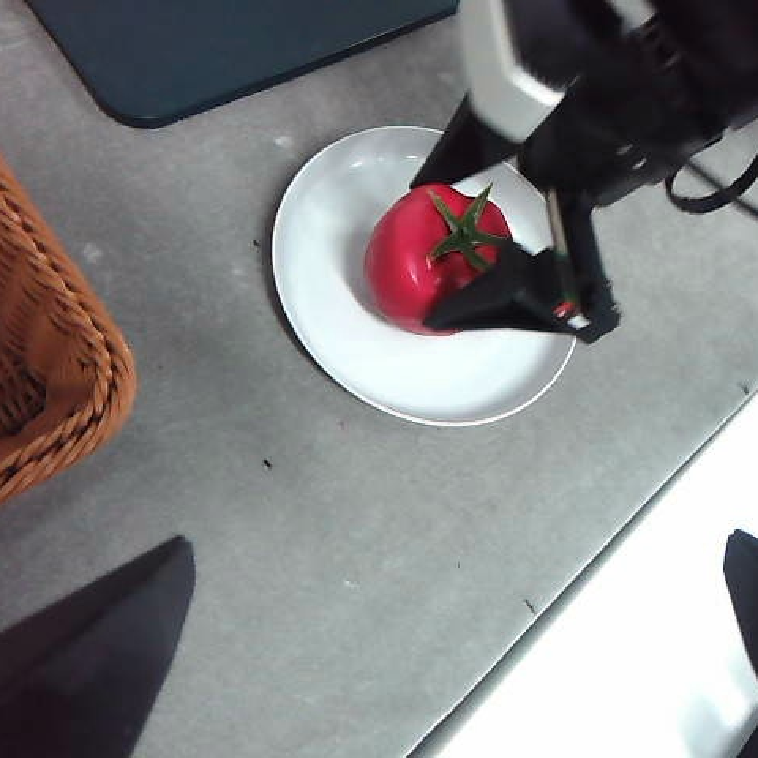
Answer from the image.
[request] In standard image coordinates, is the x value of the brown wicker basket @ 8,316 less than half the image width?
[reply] yes
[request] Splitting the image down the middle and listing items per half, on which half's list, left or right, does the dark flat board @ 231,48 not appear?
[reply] right
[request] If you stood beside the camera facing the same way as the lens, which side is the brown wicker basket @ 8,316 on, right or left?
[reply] left
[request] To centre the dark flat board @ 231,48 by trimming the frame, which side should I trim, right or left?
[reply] right
